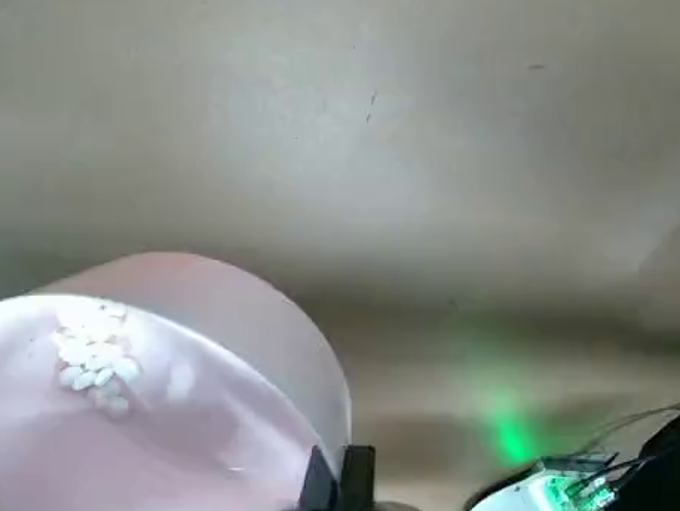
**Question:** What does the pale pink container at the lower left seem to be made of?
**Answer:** Smooth plastic, it seems

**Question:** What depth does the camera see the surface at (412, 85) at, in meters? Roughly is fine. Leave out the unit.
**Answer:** 0.34

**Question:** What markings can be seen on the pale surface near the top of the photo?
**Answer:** A few small dark marks

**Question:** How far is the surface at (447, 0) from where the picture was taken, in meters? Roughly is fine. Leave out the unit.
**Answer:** 0.31

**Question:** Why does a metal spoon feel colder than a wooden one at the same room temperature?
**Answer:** Metal conducts heat away from your skin faster than wood does.

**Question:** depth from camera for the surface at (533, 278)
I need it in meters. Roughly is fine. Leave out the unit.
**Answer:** 0.48

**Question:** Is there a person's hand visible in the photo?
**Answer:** No, there is no hand in view.

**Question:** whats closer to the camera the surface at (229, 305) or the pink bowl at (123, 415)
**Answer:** surface at (229, 305)

